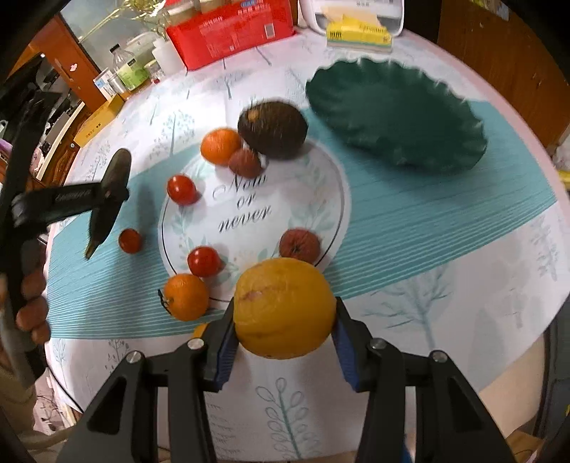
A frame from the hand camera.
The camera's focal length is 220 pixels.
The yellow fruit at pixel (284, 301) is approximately 1.9in in width.
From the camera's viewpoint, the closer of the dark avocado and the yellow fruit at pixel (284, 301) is the yellow fruit.
